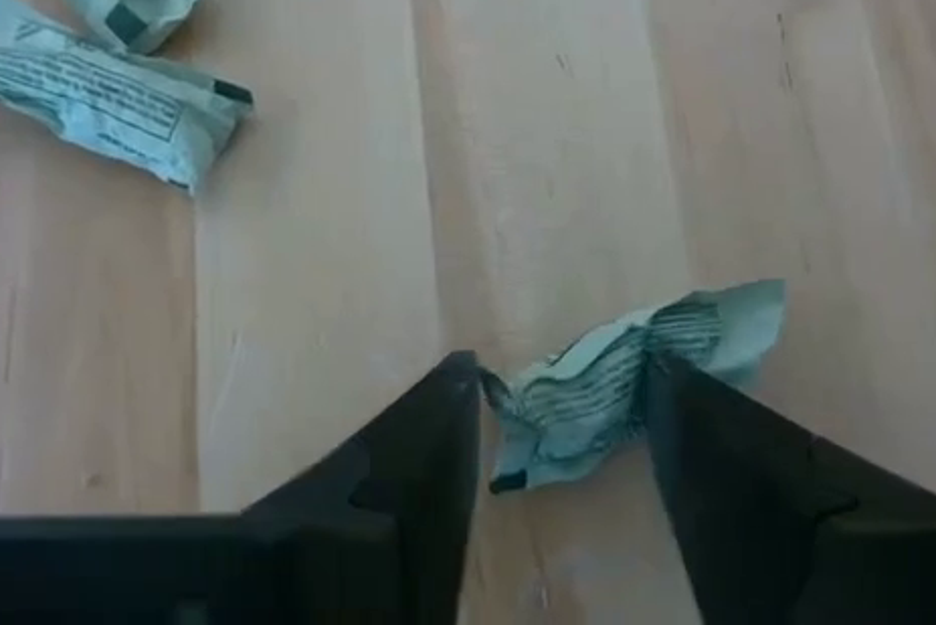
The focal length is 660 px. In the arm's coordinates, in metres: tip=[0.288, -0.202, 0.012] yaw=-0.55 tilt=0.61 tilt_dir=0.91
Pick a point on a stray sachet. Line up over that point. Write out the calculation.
Stray sachet: at (569, 403)
Spot straight below the gripper: (565, 381)
Error right in the image ≈ 0.001 m
Error up in the image ≈ -0.003 m
Image right, in the arm's axes = (cos(yaw), sin(yaw)) = (cos(-0.55), sin(-0.55)) = (0.853, -0.523)
Image up, in the arm's axes = (-sin(yaw), cos(yaw)) = (0.523, 0.853)
Move = error right · image right + error up · image up = 0.001 · (0.853, -0.523) + (-0.003) · (0.523, 0.853) = (-0.001, -0.003) m
Target = tip + move = (0.288, -0.202) + (-0.001, -0.003) = (0.287, -0.205) m
Length of the move = √((-0.001)² + (-0.003)²) = 0.003 m
Lined up already (within 0.02 m)? 0.003 < 0.02, so yes
